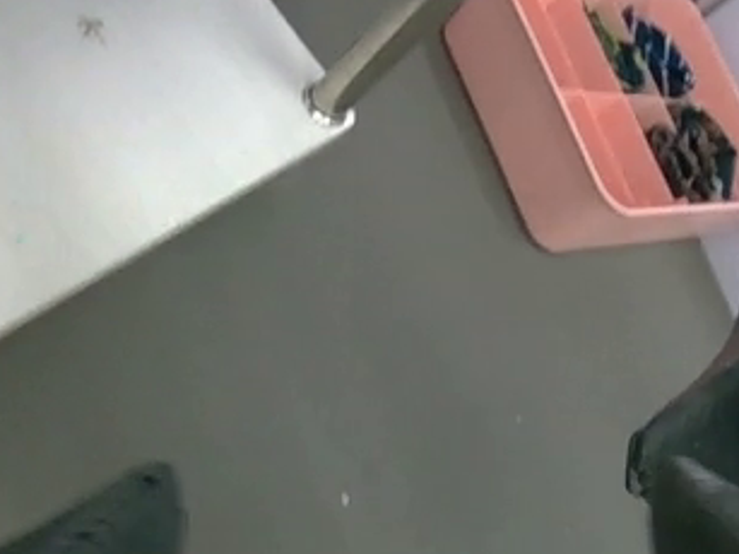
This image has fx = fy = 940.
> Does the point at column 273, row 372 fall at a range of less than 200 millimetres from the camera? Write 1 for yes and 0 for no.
0
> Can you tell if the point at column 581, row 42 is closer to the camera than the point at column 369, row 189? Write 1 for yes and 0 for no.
0
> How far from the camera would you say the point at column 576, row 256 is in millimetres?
783 millimetres
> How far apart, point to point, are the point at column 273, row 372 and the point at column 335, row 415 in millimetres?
47 millimetres
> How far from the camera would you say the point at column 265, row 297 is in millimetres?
569 millimetres
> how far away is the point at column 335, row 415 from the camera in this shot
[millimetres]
559 millimetres
